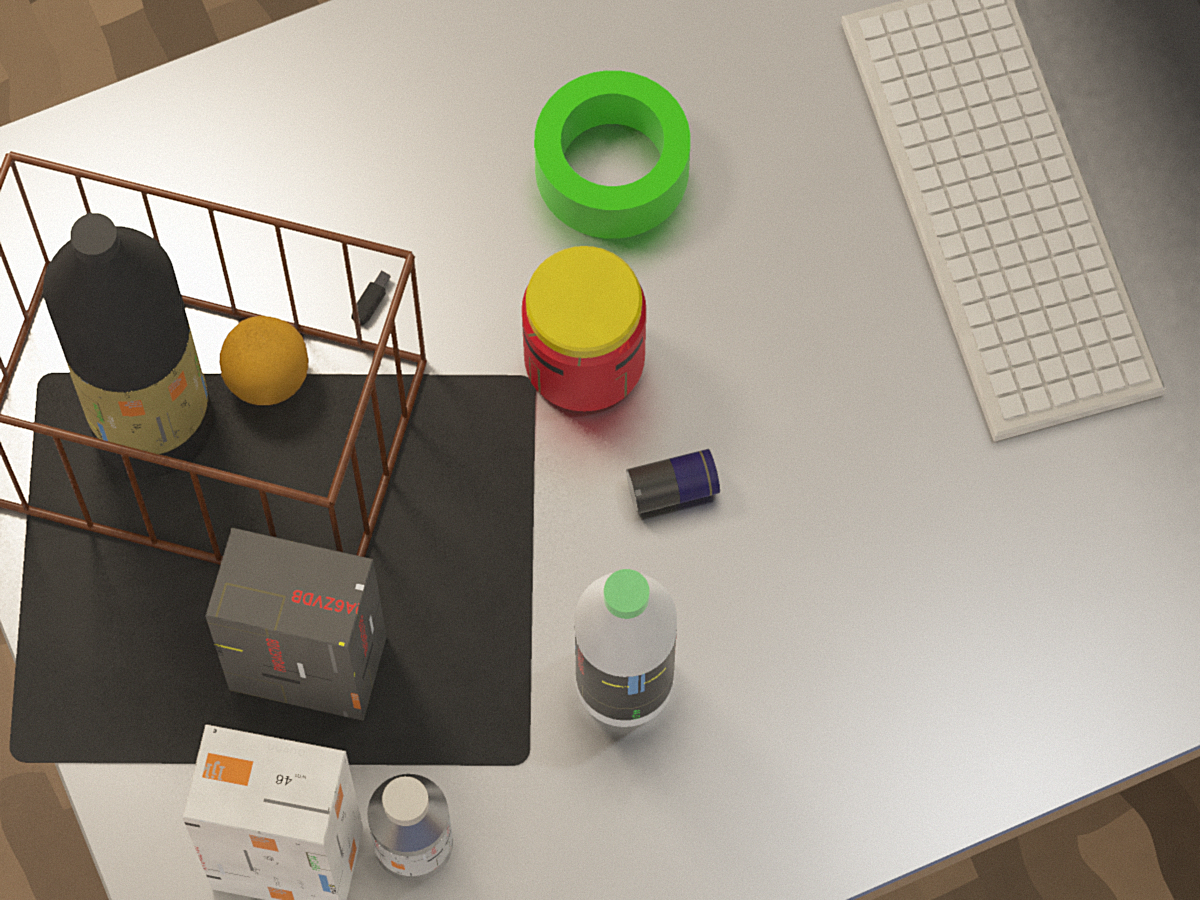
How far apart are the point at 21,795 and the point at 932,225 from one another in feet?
4.103

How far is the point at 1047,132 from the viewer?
252.7cm

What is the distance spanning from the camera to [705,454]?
2.415 metres

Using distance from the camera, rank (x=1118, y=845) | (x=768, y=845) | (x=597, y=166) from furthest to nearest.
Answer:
(x=1118, y=845) → (x=597, y=166) → (x=768, y=845)

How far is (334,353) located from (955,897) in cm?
108.3

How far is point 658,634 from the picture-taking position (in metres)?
2.245

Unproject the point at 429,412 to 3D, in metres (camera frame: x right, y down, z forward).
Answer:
(-0.123, -0.027, 2.459)

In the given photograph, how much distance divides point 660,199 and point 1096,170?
33.2 centimetres

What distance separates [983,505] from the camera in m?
2.434

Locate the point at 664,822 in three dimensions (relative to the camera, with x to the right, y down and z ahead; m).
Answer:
(0.045, 0.257, 2.346)

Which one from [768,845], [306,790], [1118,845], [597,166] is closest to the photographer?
[306,790]

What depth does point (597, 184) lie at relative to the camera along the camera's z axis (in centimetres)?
247.6

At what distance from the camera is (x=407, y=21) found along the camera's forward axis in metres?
2.582

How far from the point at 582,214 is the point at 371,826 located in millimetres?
497

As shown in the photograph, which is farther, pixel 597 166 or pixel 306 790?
pixel 597 166

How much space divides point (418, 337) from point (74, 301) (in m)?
0.307

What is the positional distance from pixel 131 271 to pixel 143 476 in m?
0.277

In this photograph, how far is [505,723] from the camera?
93.35 inches

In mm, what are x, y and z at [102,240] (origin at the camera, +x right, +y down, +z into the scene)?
(-317, -134, 2167)

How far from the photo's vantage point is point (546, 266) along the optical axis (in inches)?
93.89

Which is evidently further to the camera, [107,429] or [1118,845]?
[1118,845]

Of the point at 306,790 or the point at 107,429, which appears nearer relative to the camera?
the point at 306,790

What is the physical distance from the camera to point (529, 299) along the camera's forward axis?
2.375m
